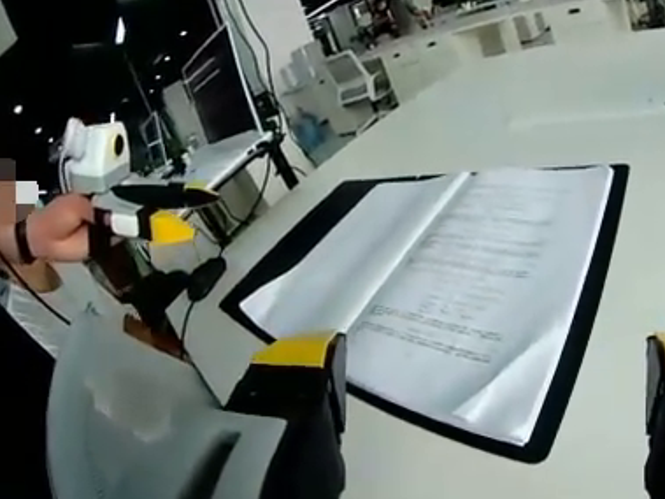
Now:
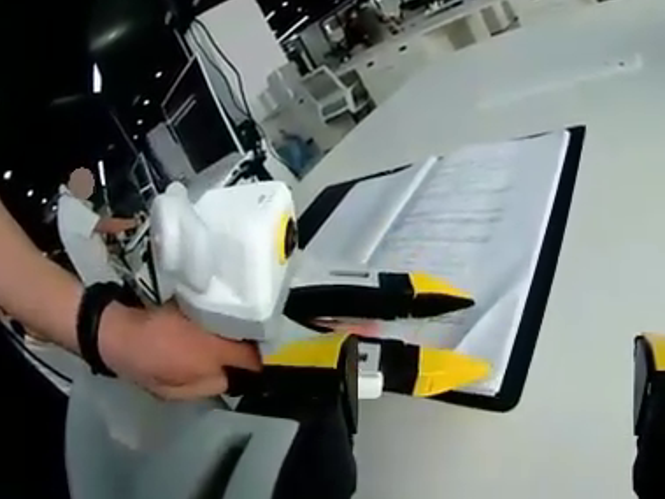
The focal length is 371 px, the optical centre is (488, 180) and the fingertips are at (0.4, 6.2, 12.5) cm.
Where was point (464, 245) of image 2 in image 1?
[497, 278]
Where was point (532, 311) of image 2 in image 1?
[568, 363]
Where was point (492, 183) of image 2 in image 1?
[530, 214]
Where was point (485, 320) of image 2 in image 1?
[517, 364]
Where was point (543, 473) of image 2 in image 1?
out of view
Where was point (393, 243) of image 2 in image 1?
[419, 263]
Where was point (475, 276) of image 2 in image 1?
[508, 313]
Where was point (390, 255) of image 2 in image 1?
[415, 276]
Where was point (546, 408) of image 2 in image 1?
[574, 458]
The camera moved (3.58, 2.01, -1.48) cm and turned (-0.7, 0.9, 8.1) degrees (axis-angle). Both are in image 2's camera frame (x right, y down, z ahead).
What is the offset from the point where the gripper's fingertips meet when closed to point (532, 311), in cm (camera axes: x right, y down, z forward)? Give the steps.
In image 1: (568, 363)
Lens distortion: too large to triangulate
Estimated depth ~ 23.8 cm
Right of the camera ~ 3.0 cm
Down from the camera ~ 8.9 cm
Offset = (right, down, depth) - fingertips = (3.0, 8.9, 23.8) - (0.4, 6.2, 12.5) = (2.6, 2.7, 11.3) cm
Between the fingers? no
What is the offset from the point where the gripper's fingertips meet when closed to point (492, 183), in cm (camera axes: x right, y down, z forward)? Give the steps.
In image 1: (530, 214)
Lens distortion: small
Without the rotation = (530, 214) rotated by (0.7, -0.9, -8.1) degrees = (528, 204)
Shift in x = 528 - 492 = 36 px
Pixels from centre = 528 - 488 = 40 px
Depth = (focal length * move right - pixels from centre * move ahead) / shift = (371 * 3.58 - 40 * (-1.48)) / 36 = (1328.18 - (-59.2)) / 36 = 1387.38 / 36 = 38.5 cm
Right of the camera = (x - centre x) * depth / focal length = (492 - 488) * 38.5 / 371 = 0.4 cm
Down from the camera = (y - centre y) * depth / focal length = (183 - 180) * 38.5 / 371 = 0.3 cm
Offset = (right, down, depth) - fingertips = (0.4, 0.3, 38.5) - (0.4, 6.2, 12.5) = (0.0, -5.9, 26.0) cm
Between the fingers? no
